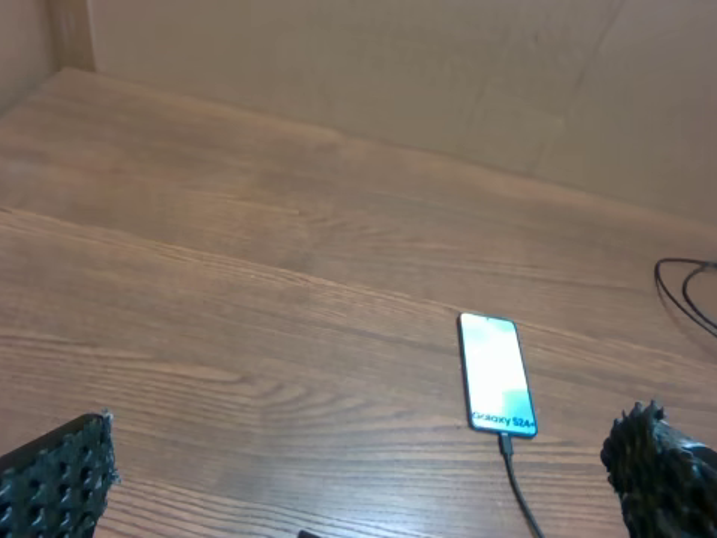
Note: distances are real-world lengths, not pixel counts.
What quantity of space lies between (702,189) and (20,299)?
109.1cm

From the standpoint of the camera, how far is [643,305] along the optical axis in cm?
72.4

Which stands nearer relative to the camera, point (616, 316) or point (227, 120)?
point (616, 316)

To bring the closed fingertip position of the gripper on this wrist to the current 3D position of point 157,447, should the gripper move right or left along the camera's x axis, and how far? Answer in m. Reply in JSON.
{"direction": "left", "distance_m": 0.177}

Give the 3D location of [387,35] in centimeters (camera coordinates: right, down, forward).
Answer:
(4.6, -37.0, 76.8)

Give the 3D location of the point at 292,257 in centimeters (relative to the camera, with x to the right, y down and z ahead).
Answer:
(-8.7, -1.5, 63.1)

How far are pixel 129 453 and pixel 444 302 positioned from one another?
39.9 centimetres

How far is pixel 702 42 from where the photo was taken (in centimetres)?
74.5

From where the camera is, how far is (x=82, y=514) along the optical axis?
0.278 feet

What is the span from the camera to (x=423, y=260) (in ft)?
2.247

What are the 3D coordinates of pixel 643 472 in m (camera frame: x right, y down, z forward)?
(0.049, 0.035, 0.084)

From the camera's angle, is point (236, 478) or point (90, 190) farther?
point (90, 190)

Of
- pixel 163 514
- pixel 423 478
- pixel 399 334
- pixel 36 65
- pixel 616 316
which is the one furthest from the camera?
pixel 36 65

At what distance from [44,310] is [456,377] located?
17.77 inches

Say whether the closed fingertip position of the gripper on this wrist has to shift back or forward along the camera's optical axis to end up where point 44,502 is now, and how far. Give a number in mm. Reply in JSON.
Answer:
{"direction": "back", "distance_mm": 20}

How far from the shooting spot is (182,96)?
2.776ft

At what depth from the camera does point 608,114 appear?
2.727 ft

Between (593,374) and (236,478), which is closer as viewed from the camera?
(236,478)

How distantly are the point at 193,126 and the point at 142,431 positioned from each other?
52.7cm

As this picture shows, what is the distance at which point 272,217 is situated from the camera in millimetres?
677

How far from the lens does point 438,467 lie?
18.80 inches

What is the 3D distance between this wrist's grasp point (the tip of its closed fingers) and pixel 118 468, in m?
0.397

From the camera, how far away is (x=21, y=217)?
0.576 meters

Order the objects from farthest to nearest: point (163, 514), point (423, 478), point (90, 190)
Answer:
point (90, 190)
point (423, 478)
point (163, 514)

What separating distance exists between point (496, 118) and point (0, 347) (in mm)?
783

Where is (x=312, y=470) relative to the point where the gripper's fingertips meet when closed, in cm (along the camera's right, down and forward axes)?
(-3.9, 15.2, 35.2)

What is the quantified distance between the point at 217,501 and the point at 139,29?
2.436ft
